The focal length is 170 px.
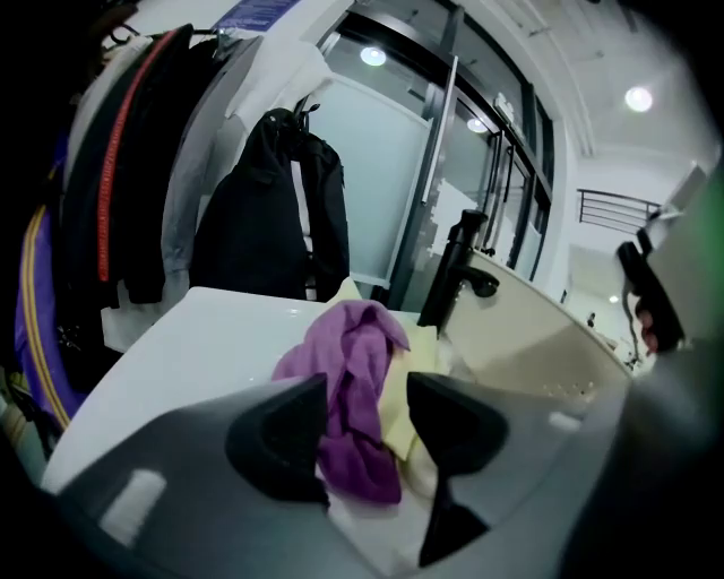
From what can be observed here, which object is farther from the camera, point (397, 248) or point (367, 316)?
point (397, 248)

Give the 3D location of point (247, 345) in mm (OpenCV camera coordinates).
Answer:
(-119, 56, 144)

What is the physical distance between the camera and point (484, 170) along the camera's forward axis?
3.968ft

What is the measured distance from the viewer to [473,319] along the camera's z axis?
0.220m

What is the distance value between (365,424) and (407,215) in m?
1.147

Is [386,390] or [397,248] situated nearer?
[386,390]

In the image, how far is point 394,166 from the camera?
959 millimetres

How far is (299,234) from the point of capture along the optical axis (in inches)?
11.68

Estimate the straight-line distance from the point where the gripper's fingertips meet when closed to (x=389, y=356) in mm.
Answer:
75

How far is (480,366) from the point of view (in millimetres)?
193

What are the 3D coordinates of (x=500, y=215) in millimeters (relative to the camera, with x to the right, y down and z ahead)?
(1314, -729, 1359)

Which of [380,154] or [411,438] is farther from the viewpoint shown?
[380,154]

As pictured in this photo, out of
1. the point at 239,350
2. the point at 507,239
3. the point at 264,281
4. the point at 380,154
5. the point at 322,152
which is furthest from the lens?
the point at 507,239

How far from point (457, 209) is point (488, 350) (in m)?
1.375

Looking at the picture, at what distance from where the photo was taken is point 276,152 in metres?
0.259

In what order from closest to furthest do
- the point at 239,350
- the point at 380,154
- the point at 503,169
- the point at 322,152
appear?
the point at 239,350 → the point at 322,152 → the point at 380,154 → the point at 503,169

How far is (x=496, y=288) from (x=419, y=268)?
3.722ft

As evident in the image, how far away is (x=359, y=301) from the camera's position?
169mm

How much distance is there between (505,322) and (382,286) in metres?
1.035

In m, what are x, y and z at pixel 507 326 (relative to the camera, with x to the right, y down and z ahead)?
(0.167, 0.045, 0.168)

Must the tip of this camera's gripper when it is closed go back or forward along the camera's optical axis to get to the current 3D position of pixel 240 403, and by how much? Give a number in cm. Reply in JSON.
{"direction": "back", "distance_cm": 6.0}

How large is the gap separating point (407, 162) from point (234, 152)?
101.1cm

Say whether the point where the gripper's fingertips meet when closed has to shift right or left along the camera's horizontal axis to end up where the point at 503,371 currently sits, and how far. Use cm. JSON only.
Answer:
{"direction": "right", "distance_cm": 15.4}

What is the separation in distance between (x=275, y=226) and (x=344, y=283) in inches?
6.46

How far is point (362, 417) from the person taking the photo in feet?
0.439

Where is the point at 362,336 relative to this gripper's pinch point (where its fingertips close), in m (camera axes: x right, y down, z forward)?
(-0.013, -0.007, 0.053)

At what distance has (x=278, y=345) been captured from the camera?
160 millimetres
